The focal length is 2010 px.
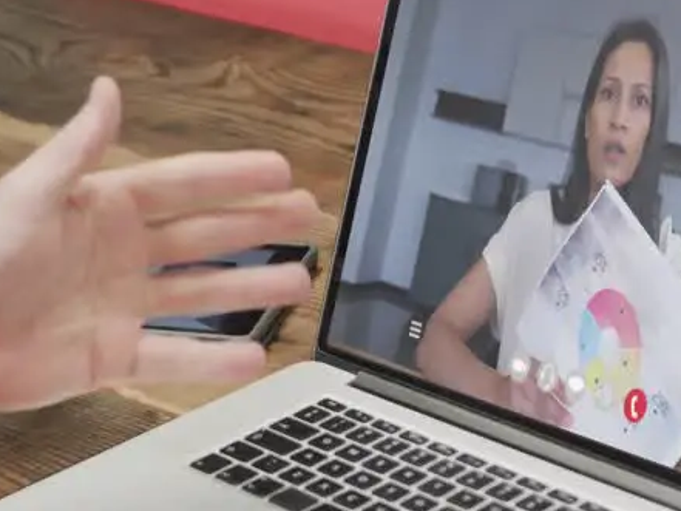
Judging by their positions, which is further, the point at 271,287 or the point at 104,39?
the point at 104,39

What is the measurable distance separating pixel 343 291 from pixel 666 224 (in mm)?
214

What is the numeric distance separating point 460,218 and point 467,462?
142 mm

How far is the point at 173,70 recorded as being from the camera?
1.72m

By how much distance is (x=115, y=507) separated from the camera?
1.05 metres

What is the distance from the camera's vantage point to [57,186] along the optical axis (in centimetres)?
107

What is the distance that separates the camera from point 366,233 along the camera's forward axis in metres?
1.16

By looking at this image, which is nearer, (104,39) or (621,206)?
(621,206)

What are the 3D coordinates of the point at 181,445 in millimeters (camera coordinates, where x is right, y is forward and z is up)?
(-87, 1103, -104)

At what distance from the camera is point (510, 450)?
1.07m

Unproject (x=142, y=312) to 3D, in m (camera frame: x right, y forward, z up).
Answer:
(-0.11, 1.11, -0.03)

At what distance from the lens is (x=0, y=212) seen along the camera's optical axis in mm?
1062

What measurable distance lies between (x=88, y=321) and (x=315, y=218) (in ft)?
0.51

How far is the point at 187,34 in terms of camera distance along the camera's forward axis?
5.93ft

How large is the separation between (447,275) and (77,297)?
20 cm

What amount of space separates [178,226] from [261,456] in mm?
144

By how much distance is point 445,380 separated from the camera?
1.11 meters

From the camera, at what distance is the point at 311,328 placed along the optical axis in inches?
49.4

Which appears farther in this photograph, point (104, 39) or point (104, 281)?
point (104, 39)

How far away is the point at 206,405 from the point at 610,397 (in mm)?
242

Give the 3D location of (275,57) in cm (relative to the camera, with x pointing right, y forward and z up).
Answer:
(-6, 173, 17)
